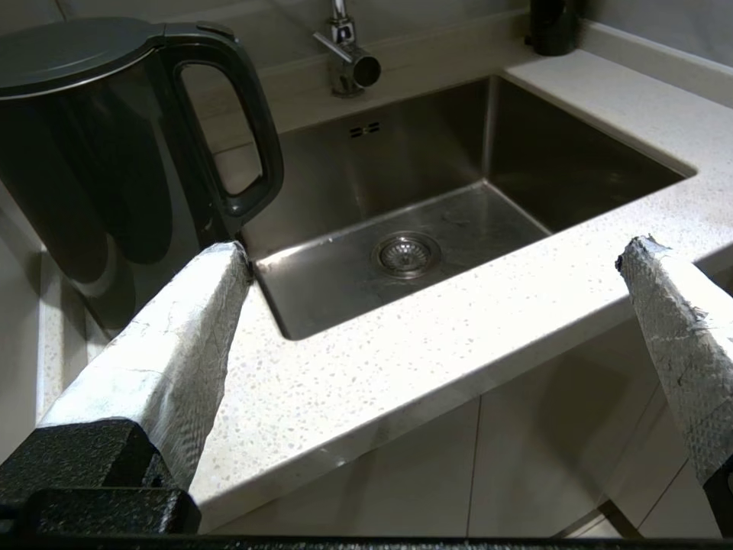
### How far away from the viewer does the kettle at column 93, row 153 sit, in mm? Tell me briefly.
Around 316 mm.

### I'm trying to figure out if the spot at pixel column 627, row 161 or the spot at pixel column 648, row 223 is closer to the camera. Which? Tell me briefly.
That would be the spot at pixel column 648, row 223.

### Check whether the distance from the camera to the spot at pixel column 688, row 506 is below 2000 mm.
yes

